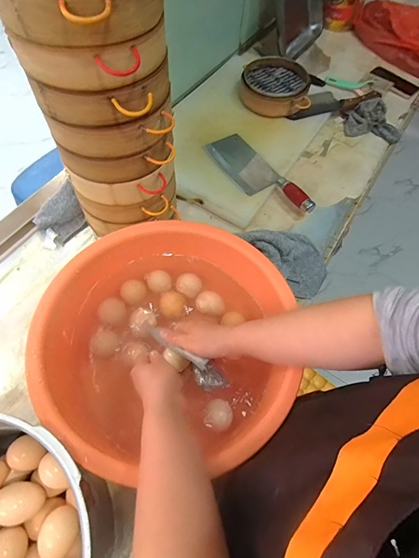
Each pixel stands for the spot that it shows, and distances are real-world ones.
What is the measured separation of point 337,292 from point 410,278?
1.194ft

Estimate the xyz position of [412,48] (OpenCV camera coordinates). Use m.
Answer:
(0.605, -0.688, 0.993)

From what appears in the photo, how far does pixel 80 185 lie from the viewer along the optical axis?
0.525 m

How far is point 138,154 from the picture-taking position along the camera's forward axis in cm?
47.6

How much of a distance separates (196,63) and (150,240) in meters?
0.885

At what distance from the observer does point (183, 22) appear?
1.024m

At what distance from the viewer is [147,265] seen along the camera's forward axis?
55.7 centimetres

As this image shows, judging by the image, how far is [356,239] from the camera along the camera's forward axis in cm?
159.2

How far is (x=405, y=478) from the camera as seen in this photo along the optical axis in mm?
176

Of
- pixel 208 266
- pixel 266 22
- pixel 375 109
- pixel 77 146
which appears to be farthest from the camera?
pixel 266 22

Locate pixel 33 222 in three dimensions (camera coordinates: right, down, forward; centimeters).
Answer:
(-34.8, -11.3, 65.7)

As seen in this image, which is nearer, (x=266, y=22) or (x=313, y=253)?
(x=313, y=253)

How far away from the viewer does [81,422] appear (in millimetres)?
420

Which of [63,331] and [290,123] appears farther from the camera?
[290,123]

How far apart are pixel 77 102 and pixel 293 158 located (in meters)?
0.547

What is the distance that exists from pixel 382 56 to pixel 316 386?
1098 millimetres

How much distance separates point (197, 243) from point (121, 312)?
0.169 metres

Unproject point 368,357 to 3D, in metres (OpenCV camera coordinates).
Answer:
(0.168, 0.083, 0.352)

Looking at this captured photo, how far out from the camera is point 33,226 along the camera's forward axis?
2.167 ft

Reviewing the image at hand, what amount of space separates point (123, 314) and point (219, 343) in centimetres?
18.3

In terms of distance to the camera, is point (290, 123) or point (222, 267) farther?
point (290, 123)

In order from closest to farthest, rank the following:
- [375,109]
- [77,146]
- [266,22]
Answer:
[77,146] → [375,109] → [266,22]

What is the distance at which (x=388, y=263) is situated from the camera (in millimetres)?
1561
